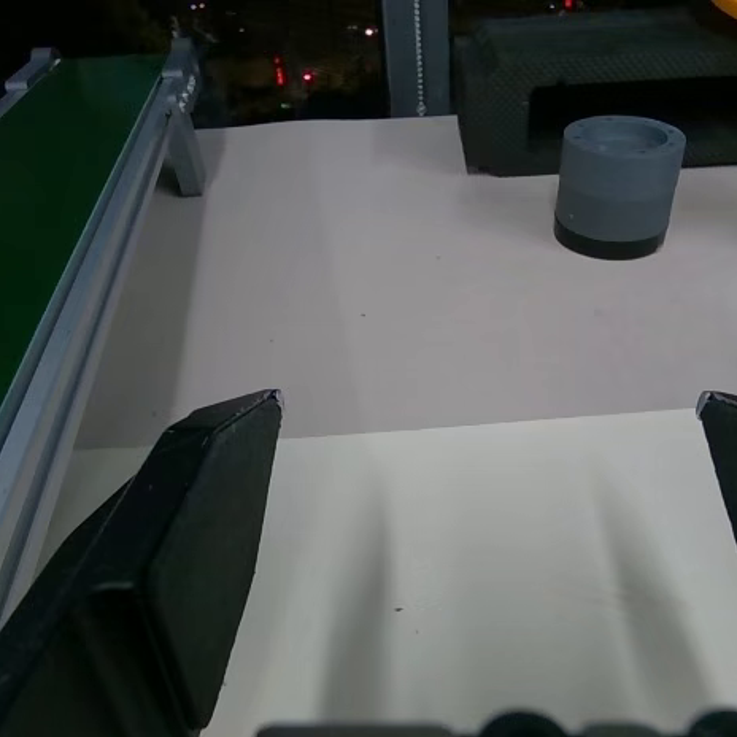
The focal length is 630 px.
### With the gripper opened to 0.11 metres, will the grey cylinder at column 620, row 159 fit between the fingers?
yep

